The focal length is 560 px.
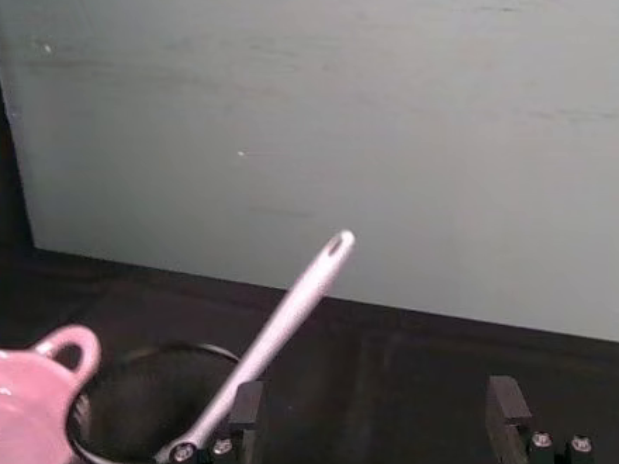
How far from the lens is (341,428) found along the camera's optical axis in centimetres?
40.1

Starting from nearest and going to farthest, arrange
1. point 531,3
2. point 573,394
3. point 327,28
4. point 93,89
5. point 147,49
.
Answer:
point 573,394 → point 531,3 → point 327,28 → point 147,49 → point 93,89

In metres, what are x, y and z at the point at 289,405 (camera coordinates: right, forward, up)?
(-0.015, 0.420, -0.128)

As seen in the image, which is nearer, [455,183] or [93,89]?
[455,183]

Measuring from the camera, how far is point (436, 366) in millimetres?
453

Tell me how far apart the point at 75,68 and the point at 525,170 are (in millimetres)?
699

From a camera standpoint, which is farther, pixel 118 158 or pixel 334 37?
pixel 118 158

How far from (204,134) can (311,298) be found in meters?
0.631

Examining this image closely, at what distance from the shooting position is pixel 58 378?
35.0 cm

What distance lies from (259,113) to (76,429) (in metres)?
0.616

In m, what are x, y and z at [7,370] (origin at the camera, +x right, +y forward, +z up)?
(-0.191, 0.366, -0.087)

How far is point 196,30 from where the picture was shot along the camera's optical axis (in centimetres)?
79.0

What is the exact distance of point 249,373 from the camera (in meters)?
0.276

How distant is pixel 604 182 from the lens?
0.717 meters

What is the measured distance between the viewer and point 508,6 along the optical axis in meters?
0.663

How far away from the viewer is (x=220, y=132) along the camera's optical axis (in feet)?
2.774

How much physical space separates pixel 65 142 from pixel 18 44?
169 millimetres

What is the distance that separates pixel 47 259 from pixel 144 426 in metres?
0.358

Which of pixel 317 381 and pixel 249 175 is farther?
pixel 249 175

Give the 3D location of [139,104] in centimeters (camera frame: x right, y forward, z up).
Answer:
(-26.4, 86.5, 19.9)

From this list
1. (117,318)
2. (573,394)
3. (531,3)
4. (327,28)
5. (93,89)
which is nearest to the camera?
(573,394)

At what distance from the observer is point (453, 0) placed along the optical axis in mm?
678

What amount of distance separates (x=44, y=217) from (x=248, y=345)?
27.11 inches
